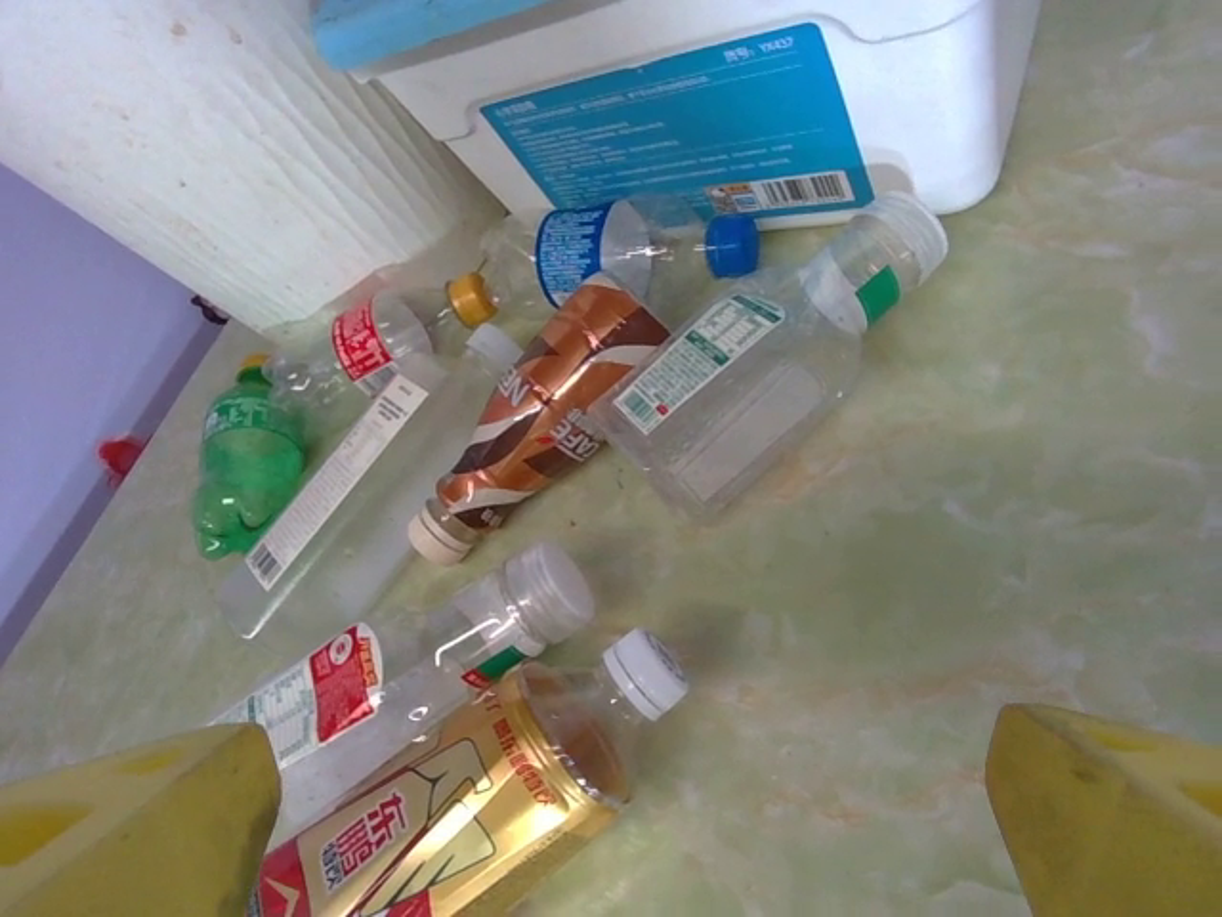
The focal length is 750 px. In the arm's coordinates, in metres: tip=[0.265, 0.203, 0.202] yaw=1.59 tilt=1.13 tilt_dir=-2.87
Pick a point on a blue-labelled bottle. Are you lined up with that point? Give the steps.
Blue-labelled bottle: pixel (611, 239)
Going straight down, the gripper lands at: (919, 896)
Error right in the image ~ -0.069 m
Error up in the image ~ 0.292 m
Image right, in the arm's axes = (cos(yaw), sin(yaw)) = (cos(1.59), sin(1.59)) = (-0.019, 1.000)
Image up, in the arm's axes = (-sin(yaw), cos(yaw)) = (-1.000, -0.019)
Move = error right * image right + error up * image up = -0.069 * (-0.019, 1.000) + 0.292 * (-1.000, -0.019) = (-0.291, -0.075) m
Target = tip + move = (0.265, 0.203) + (-0.291, -0.075) = (-0.026, 0.128) m
Length of the move = sqrt((-0.291)**2 + (-0.075)**2) = 0.301 m
Lined up (within 0.02 m)? 0.301 >= 0.02, so no
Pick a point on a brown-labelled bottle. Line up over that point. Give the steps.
Brown-labelled bottle: pixel (545, 411)
Going straight down, the gripper lands at: (919, 896)
Error right in the image ~ -0.108 m
Error up in the image ~ 0.197 m
Image right, in the arm's axes = (cos(yaw), sin(yaw)) = (cos(1.59), sin(1.59)) = (-0.019, 1.000)
Image up, in the arm's axes = (-sin(yaw), cos(yaw)) = (-1.000, -0.019)
Move = error right * image right + error up * image up = -0.108 * (-0.019, 1.000) + 0.197 * (-1.000, -0.019) = (-0.195, -0.112) m
Target = tip + move = (0.265, 0.203) + (-0.195, -0.112) = (0.070, 0.091) m
Length of the move = sqrt((-0.195)**2 + (-0.112)**2) = 0.225 m
Lined up before moving (within 0.02 m)? 0.225 >= 0.02, so no
